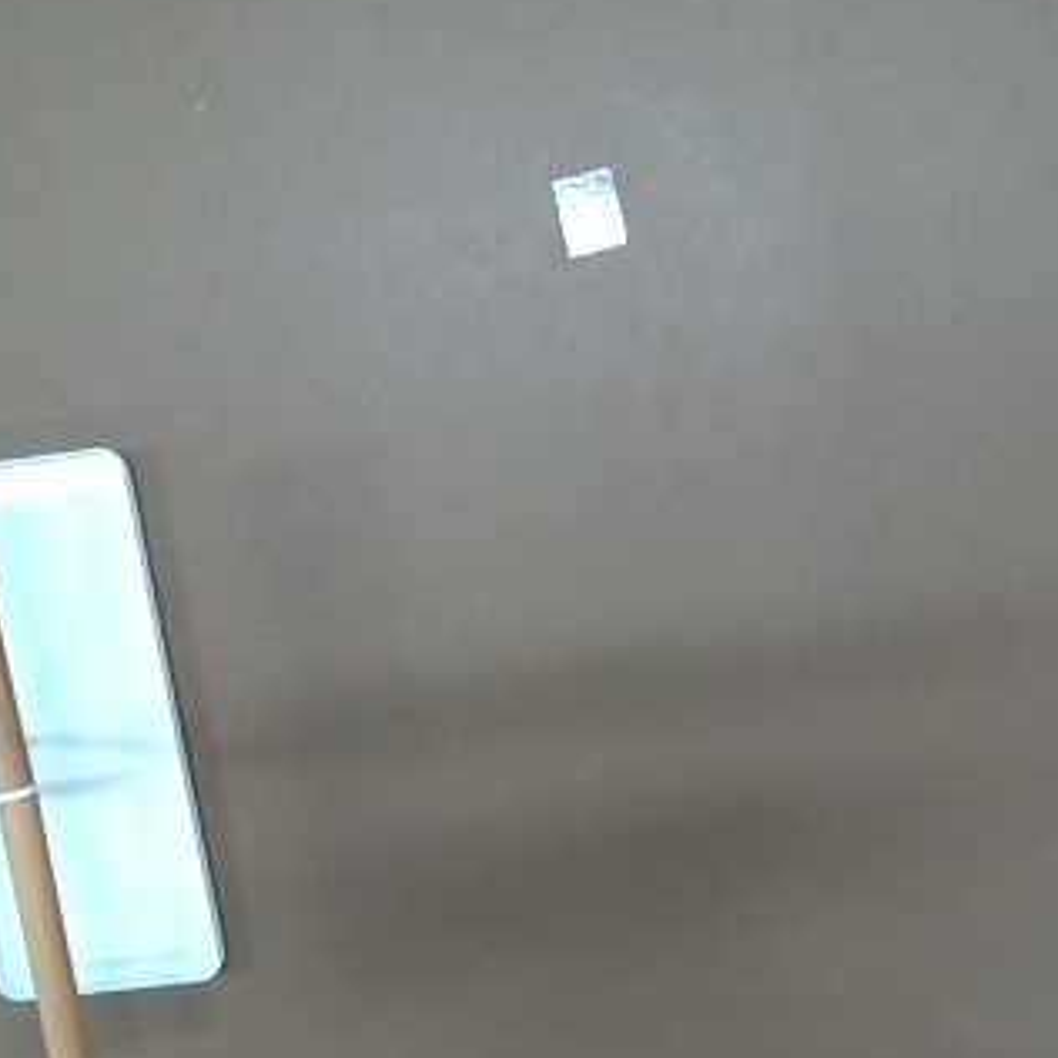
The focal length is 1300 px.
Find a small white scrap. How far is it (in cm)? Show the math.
Pixel: (594, 212)
Edge pixels: (580, 175), (600, 253)
Size in the image = √((600 − 580)² + (253 − 175)²) = 81 px
Physical size ≈ 3.2 cm
Depth = focal length × physical size / size in the image = 1300 × 3.2 / 81 = 51.4 cm
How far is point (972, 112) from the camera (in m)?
0.516
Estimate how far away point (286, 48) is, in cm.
52.1
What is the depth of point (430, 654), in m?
0.566
